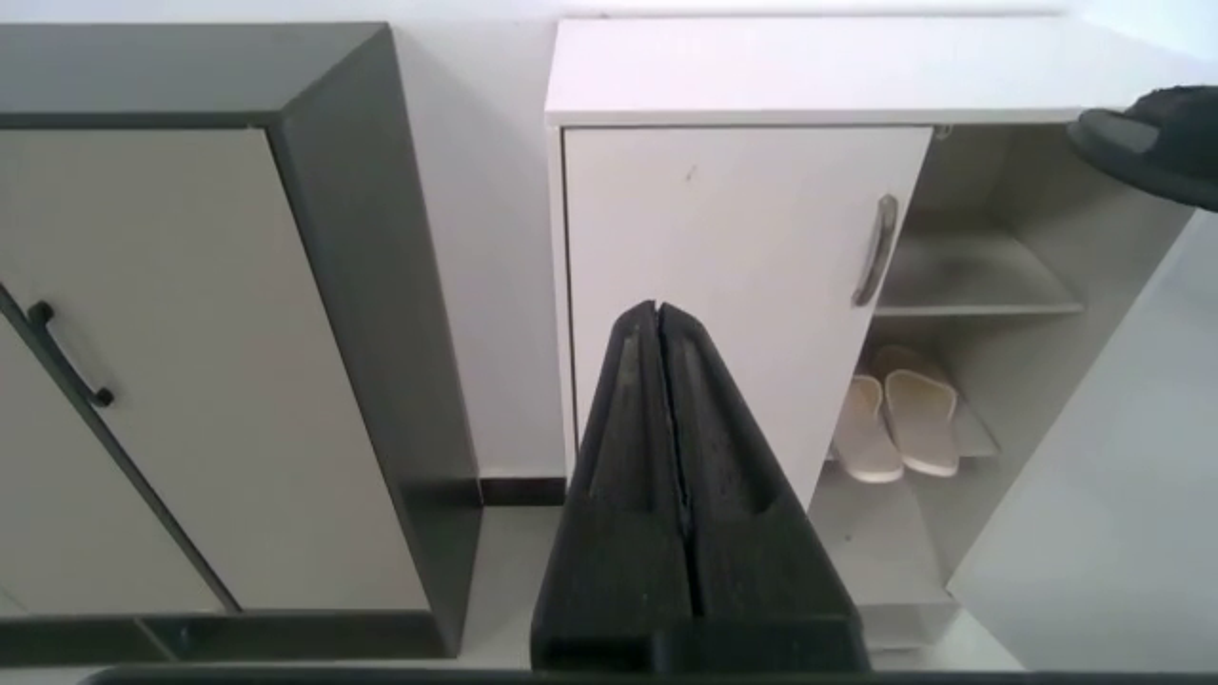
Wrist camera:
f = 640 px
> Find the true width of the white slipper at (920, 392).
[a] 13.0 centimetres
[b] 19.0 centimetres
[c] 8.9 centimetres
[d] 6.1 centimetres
c
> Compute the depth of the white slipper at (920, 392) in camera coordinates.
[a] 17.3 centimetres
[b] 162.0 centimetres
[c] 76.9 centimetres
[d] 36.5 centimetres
c
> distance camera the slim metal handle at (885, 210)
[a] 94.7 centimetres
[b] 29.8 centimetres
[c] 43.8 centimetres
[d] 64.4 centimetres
c
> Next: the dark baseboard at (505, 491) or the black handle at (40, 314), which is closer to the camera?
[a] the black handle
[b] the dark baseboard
a
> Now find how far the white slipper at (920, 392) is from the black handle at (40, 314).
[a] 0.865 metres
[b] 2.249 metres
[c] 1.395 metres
a
